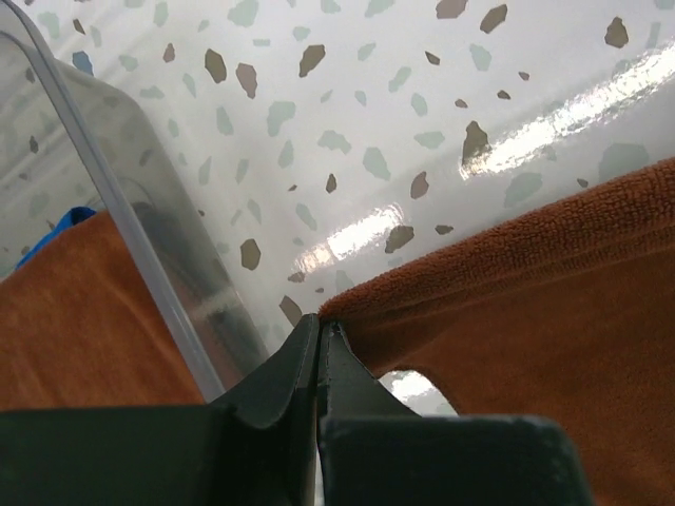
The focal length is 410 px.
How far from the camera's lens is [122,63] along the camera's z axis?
0.260 m

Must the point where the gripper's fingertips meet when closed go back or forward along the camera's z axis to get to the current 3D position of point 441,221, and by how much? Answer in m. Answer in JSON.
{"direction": "forward", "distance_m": 0.062}

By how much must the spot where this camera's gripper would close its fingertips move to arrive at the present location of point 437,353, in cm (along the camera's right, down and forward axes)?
(5.6, 2.6, 6.4)

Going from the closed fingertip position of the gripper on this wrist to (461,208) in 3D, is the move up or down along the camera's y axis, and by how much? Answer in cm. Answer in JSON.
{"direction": "up", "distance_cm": 4.9}

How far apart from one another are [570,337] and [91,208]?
307mm

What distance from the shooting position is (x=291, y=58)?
22.4 centimetres

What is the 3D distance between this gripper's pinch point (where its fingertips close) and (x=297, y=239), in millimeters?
98

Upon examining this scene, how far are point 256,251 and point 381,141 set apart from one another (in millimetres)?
97

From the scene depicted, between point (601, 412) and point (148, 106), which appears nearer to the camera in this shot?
point (601, 412)

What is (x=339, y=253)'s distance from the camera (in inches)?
9.10

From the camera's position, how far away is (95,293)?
25.2cm

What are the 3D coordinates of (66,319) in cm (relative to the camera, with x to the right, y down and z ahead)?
(-17.9, 4.1, 26.3)

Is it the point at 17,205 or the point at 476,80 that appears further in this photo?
the point at 17,205

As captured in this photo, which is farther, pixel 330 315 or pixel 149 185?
pixel 149 185

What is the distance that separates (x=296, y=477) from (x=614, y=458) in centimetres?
20.0

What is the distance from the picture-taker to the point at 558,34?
18.3cm

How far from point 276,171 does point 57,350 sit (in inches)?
7.54

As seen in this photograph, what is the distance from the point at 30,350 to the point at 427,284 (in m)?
0.282

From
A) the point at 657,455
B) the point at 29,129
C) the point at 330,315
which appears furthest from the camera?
the point at 29,129

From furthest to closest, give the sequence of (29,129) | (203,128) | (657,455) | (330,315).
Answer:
(29,129) > (203,128) > (657,455) > (330,315)

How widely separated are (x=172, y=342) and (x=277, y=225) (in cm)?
9.3

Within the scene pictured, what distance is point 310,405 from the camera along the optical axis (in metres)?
0.080

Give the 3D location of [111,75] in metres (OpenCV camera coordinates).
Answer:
(-0.151, -0.118, 0.264)

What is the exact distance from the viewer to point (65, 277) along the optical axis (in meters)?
0.254

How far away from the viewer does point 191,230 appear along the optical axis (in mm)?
246

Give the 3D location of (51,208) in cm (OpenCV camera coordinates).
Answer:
(-21.4, -3.5, 29.7)

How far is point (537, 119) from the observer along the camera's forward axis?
0.625 ft
